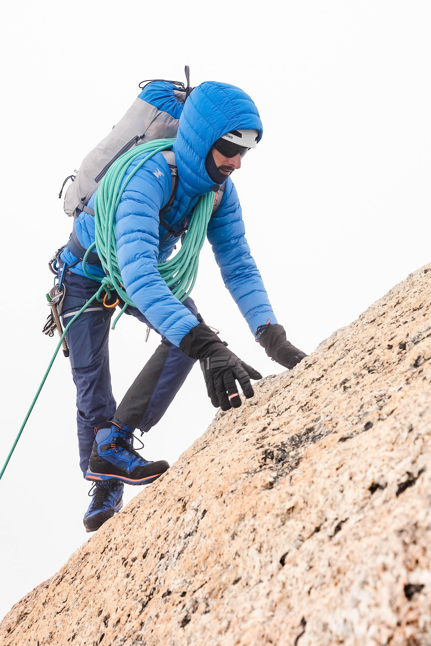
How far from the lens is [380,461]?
1994 millimetres

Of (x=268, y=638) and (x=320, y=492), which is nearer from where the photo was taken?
(x=268, y=638)

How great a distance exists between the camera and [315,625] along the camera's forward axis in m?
1.60

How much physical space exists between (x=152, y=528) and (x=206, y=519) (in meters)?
0.63

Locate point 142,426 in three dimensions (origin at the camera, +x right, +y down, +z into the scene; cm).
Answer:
(-65, 92, 528)

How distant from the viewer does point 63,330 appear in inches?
233

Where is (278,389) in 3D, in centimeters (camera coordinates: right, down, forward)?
(43, 45, 396)

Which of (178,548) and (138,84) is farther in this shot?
(138,84)

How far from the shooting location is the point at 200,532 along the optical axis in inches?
102

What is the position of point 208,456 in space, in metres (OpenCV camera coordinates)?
(-0.04, 0.78, 3.44)

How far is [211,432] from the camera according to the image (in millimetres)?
4374

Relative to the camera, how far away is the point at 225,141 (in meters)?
4.84

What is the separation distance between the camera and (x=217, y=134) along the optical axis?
4.80m

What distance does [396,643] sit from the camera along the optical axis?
4.53 ft

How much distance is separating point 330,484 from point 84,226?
13.8 feet

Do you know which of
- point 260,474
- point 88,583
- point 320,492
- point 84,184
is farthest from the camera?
point 84,184

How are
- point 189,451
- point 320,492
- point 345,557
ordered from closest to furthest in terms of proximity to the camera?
point 345,557
point 320,492
point 189,451

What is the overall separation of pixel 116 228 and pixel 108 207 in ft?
0.92

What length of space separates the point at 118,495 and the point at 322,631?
407cm

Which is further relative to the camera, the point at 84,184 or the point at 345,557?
the point at 84,184

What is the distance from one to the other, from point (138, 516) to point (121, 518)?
0.34m

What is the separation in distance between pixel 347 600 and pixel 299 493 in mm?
687

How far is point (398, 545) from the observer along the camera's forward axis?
1.54 metres
